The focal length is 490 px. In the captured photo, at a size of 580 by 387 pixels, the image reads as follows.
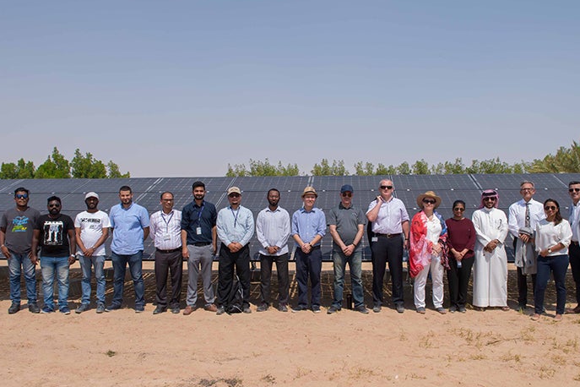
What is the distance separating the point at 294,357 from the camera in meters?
6.03

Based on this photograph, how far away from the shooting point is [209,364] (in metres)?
5.84

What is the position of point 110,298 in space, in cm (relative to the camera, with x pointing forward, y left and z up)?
(958, 352, -206)

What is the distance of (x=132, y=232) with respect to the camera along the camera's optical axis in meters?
8.05

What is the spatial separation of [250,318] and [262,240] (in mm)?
1268

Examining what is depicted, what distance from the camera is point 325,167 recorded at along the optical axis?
43866mm

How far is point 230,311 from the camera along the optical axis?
8030 mm

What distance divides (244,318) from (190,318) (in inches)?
34.2

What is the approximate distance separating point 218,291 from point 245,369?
2658 millimetres

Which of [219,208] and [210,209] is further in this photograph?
[219,208]

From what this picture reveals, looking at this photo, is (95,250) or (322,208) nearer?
(95,250)

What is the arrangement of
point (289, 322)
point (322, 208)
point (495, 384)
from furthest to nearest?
1. point (322, 208)
2. point (289, 322)
3. point (495, 384)

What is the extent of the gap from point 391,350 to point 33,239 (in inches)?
233

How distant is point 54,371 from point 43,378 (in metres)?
0.21

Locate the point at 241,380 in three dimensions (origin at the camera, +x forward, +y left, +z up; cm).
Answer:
(529, 52, -204)

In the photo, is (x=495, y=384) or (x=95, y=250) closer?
(x=495, y=384)

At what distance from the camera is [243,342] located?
664cm

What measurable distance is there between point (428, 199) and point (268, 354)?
11.9ft

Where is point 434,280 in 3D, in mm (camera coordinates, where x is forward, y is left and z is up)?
(7986, -2401, -1454)

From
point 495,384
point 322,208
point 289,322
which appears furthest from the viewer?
point 322,208

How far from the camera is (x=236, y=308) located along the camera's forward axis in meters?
8.04

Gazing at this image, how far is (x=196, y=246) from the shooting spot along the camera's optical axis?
26.0 ft

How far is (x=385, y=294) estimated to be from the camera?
981cm
